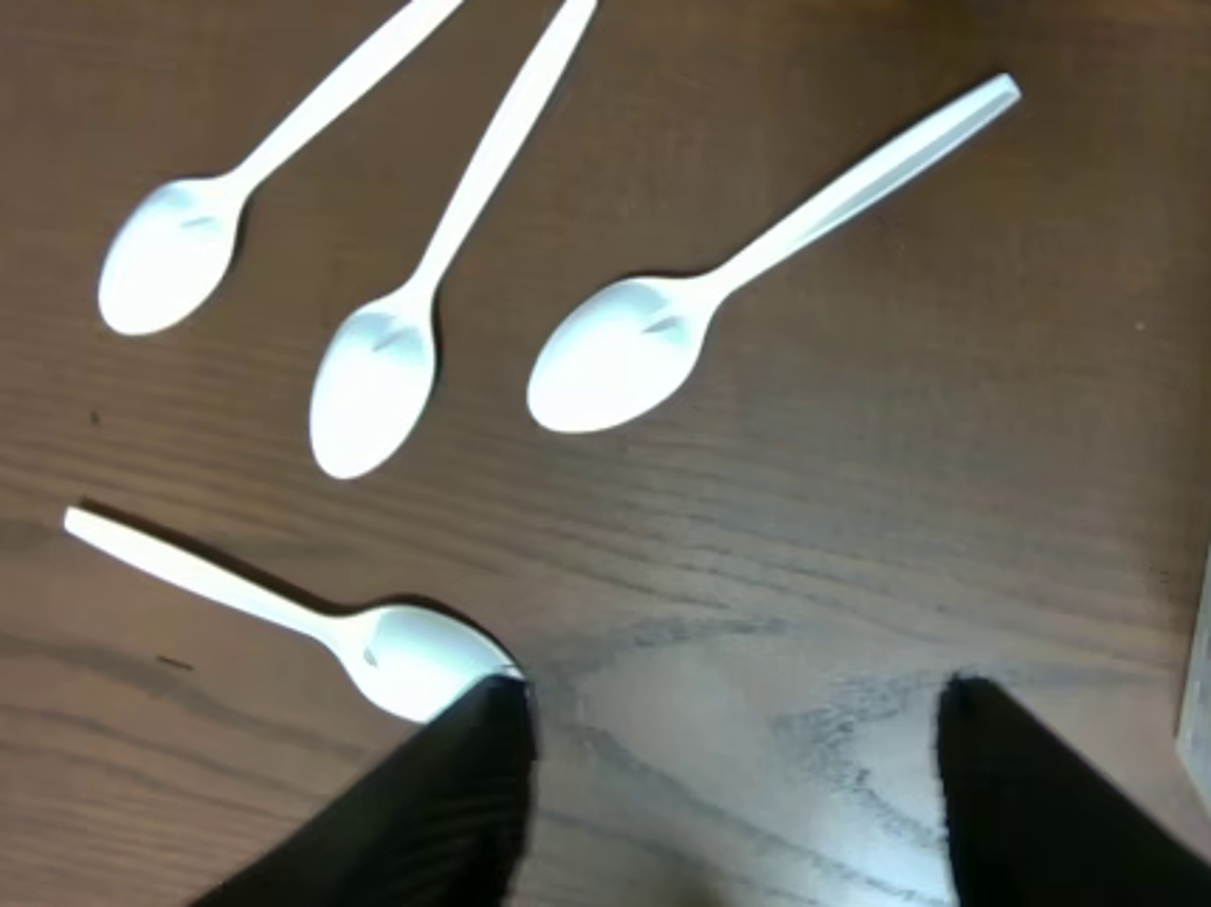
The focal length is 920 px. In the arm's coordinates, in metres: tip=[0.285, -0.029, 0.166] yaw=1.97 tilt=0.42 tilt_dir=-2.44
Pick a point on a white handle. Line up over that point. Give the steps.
White handle: pixel (426, 9)
Spot straight below the gripper: (801, 484)
Offset right in the picture ~ -0.115 m
Offset up in the picture ~ 0.142 m
Picture right, in the arm's axes = (cos(yaw), sin(yaw)) = (cos(1.97), sin(1.97)) = (-0.389, 0.921)
Picture up, in the arm's axes = (-sin(yaw), cos(yaw)) = (-0.921, -0.389)
Move = offset right * picture right + offset up * picture up = -0.115 * (-0.389, 0.921) + 0.142 * (-0.921, -0.389) = (-0.086, -0.161) m
Goal = tip + move = (0.285, -0.029) + (-0.086, -0.161) = (0.199, -0.190) m
Length of the move = sqrt((-0.086)**2 + (-0.161)**2) = 0.183 m
Lined up before the move (within 0.02 m)? 0.183 >= 0.02, so no
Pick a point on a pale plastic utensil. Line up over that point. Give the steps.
Pale plastic utensil: pixel (375, 373)
Spot straight below the gripper: (801, 484)
Offset right in the picture ~ -0.132 m
Offset up in the picture ~ 0.031 m
Picture right, in the arm's axes = (cos(yaw), sin(yaw)) = (cos(1.97), sin(1.97)) = (-0.389, 0.921)
Picture up, in the arm's axes = (-sin(yaw), cos(yaw)) = (-0.921, -0.389)
Move = offset right * picture right + offset up * picture up = -0.132 * (-0.389, 0.921) + 0.031 * (-0.921, -0.389) = (0.023, -0.134) m
Goal = tip + move = (0.285, -0.029) + (0.023, -0.134) = (0.308, -0.163) m
Length of the move = sqrt(0.023**2 + (-0.134)**2) = 0.136 m
Lined up before the move (within 0.02 m)? 0.136 >= 0.02, so no
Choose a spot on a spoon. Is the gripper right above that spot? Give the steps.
Spoon: pixel (620, 353)
Spot straight below the gripper: (801, 484)
Offset right in the picture ~ -0.054 m
Offset up in the picture ~ 0.038 m
Picture right, in the arm's axes = (cos(yaw), sin(yaw)) = (cos(1.97), sin(1.97)) = (-0.389, 0.921)
Picture up, in the arm's axes = (-sin(yaw), cos(yaw)) = (-0.921, -0.389)
Move = offset right * picture right + offset up * picture up = -0.054 * (-0.389, 0.921) + 0.038 * (-0.921, -0.389) = (-0.014, -0.065) m
Goal = tip + move = (0.285, -0.029) + (-0.014, -0.065) = (0.271, -0.094) m
Length of the move = sqrt((-0.014)**2 + (-0.065)**2) = 0.066 m
Lined up (within 0.02 m)? 0.066 >= 0.02, so no
